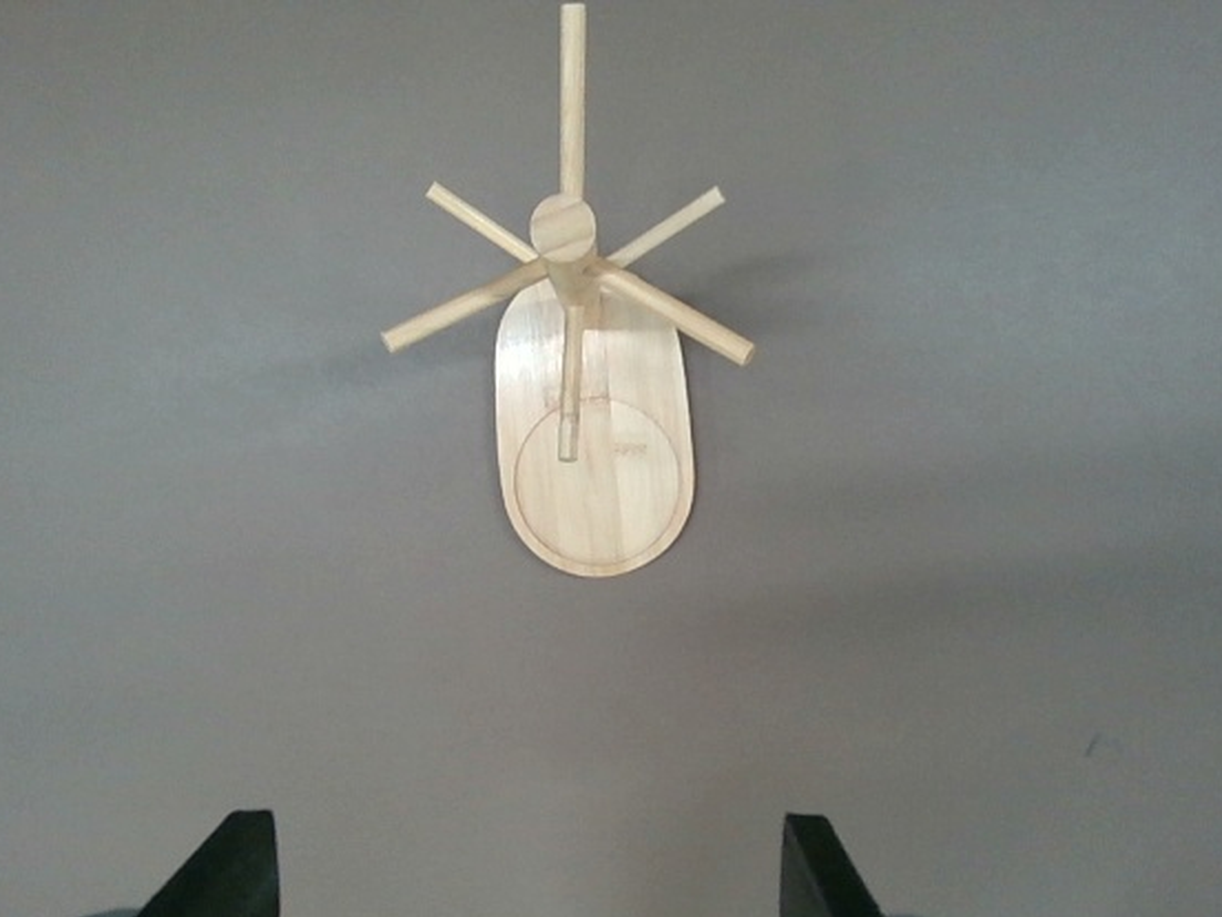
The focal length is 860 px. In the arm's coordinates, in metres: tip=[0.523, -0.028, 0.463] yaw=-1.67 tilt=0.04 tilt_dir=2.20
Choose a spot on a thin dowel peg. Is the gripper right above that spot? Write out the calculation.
Thin dowel peg: at (519, 277)
Spot straight below the gripper: (587, 554)
Offset right in the image ≈ -0.021 m
Offset up in the image ≈ 0.152 m
Image right, in the arm's axes = (cos(yaw), sin(yaw)) = (cos(-1.67), sin(-1.67)) = (-0.099, -0.995)
Image up, in the arm's axes = (-sin(yaw), cos(yaw)) = (0.995, -0.099)
Move = offset right · image right + offset up · image up = -0.021 · (-0.099, -0.995) + 0.152 · (0.995, -0.099) = (0.153, 0.006) m
Target = tip + move = (0.523, -0.028) + (0.153, 0.006) = (0.676, -0.022) m
Distance to move = √(0.153² + 0.006²) = 0.153 m
Lined up (within 0.02 m)? 0.153 ≥ 0.02, so no
